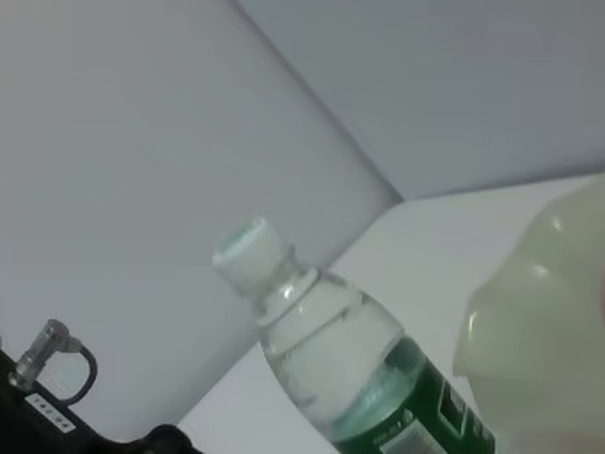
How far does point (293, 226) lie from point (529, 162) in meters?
0.240

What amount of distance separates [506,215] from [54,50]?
0.385 meters

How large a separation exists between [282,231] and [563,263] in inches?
16.25

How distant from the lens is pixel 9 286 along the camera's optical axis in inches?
34.11

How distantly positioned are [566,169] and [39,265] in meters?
0.421

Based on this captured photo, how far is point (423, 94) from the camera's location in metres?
0.825

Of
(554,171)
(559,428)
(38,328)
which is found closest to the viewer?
(559,428)

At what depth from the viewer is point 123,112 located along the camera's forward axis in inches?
35.29

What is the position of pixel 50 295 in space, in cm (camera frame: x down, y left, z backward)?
(5.6, 20.8, -87.8)

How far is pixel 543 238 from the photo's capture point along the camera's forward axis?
1.882 ft

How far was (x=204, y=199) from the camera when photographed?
92.4 cm

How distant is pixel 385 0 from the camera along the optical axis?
0.774 metres

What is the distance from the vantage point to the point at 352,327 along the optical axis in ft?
1.517

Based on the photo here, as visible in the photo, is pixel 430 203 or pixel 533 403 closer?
pixel 533 403

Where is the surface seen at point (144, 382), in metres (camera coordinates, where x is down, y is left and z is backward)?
(0.133, 0.135, -0.907)

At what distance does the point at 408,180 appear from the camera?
0.935 metres

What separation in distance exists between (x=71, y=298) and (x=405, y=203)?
1.001ft

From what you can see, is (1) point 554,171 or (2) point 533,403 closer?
(2) point 533,403

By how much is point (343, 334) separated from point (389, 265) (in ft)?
1.323

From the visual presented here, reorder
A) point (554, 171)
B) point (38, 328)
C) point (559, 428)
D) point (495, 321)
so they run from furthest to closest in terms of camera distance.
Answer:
point (38, 328) → point (554, 171) → point (495, 321) → point (559, 428)

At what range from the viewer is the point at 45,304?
87.7 cm

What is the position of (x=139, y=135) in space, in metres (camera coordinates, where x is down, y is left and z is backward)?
(-0.077, 0.137, -0.902)

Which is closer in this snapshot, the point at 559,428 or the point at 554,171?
the point at 559,428
